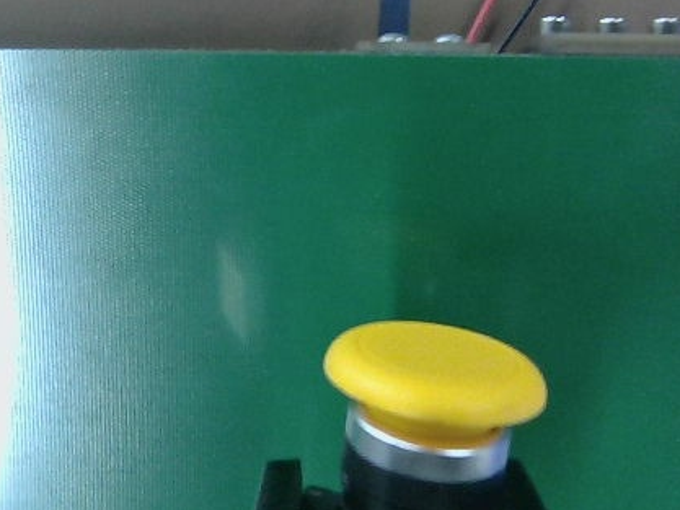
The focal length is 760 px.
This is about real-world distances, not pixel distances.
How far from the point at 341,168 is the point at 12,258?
0.293 feet

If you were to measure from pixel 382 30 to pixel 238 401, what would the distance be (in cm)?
13.2

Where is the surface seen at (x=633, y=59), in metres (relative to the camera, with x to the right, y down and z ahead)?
(0.073, -0.049, 0.187)

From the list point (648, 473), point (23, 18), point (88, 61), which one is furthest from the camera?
point (23, 18)

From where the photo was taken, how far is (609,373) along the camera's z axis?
0.670ft

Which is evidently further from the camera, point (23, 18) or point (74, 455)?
point (23, 18)

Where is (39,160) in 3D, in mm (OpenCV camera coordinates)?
(-77, -24, 193)

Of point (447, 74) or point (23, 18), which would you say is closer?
point (447, 74)

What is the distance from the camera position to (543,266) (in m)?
0.199

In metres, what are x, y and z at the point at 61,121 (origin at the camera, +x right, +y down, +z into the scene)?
(-0.071, -0.034, 0.191)

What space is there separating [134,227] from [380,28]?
11.2 centimetres

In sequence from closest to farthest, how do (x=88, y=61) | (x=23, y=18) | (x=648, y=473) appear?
1. (x=88, y=61)
2. (x=648, y=473)
3. (x=23, y=18)

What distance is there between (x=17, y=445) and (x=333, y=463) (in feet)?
0.281

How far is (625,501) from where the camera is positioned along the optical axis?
0.687 ft

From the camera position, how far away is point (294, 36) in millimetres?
255

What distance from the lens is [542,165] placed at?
7.63 inches

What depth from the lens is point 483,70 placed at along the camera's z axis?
0.188m

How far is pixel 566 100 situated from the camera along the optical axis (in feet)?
0.624

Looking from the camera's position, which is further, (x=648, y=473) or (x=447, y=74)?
(x=648, y=473)

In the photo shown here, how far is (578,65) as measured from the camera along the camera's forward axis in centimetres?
18.8

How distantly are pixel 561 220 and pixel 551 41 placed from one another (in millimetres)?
46

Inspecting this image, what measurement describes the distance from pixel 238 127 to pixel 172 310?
52 mm

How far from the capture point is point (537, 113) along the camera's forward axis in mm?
191
